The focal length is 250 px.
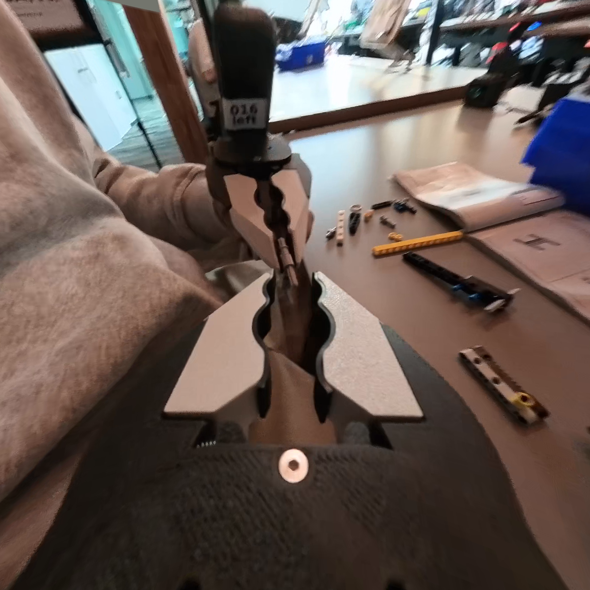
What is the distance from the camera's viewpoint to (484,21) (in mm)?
1777

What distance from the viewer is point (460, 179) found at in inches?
14.96

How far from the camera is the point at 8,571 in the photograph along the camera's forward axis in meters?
0.095

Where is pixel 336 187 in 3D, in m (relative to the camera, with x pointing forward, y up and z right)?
(0.420, 0.182, 0.071)

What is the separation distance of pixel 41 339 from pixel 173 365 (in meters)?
0.111

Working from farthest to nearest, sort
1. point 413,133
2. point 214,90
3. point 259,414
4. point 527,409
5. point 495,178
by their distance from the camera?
1. point 214,90
2. point 413,133
3. point 495,178
4. point 527,409
5. point 259,414

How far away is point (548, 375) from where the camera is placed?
0.575ft

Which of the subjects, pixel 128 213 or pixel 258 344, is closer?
pixel 258 344

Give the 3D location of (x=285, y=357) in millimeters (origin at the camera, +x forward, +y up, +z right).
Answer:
(226, -57, -9)

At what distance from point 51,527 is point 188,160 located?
6.714 ft

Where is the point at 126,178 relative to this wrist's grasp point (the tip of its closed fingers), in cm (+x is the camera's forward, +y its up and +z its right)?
(16.7, 13.5, -21.7)

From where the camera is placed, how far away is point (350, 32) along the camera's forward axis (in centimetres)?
378.0

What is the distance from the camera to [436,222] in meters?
0.316

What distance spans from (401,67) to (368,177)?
41.83 inches

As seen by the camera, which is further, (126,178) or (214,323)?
(126,178)

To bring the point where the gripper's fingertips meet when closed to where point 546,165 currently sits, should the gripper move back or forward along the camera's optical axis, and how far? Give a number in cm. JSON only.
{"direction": "forward", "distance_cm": 15.5}

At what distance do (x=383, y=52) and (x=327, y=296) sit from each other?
148.1 centimetres

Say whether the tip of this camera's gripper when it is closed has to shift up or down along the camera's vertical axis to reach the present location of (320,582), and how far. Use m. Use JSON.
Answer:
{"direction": "down", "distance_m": 0.057}

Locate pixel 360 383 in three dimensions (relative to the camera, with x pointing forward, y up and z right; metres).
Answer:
(0.071, -0.025, 0.019)

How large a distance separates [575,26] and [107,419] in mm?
2575

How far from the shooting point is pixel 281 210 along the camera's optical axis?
7.55 inches

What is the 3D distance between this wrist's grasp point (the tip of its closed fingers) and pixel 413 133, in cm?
60.0

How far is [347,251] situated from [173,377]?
25.8cm

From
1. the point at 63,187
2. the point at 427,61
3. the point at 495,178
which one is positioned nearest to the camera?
the point at 63,187

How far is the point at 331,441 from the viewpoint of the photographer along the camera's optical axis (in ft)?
0.542

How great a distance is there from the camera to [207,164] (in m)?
0.216

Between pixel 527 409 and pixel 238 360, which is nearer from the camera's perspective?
pixel 238 360
